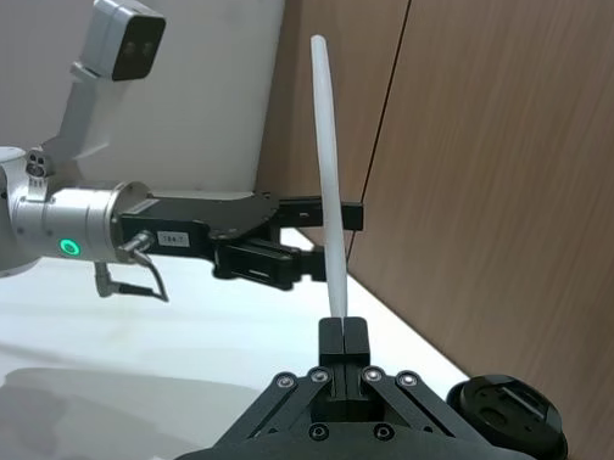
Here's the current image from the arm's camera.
Measured from the camera, point (11, 458) is 37.5 cm away.
Point (124, 33) appears at a camera distance of 26.1 cm.
In this image, the depth of point (584, 404) is roughly 45.4 cm.
The distance between the lens and point (570, 184) is 45.4 cm.
In this image, the depth of point (336, 246) is roughly 17.7 cm.
Between point (20, 348) and point (349, 85), the one more in the foreground is point (20, 348).
